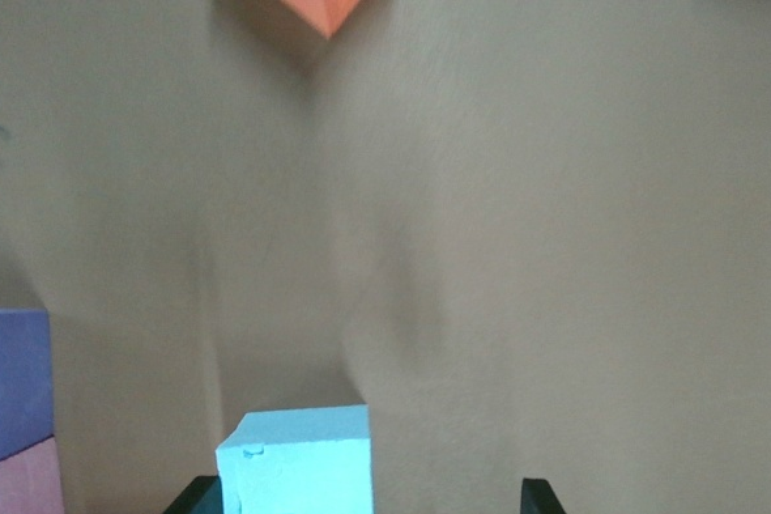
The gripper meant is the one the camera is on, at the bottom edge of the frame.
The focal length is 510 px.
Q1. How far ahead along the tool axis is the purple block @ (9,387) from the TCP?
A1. 4.4 centimeters

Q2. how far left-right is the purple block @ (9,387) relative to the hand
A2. left: 15.2 centimeters

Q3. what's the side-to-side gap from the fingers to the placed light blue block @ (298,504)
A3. left: 2.5 centimeters

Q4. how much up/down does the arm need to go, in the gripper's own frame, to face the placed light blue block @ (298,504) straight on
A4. up: 0.1 centimeters

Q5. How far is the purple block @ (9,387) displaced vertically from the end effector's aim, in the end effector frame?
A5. up: 3.0 centimeters

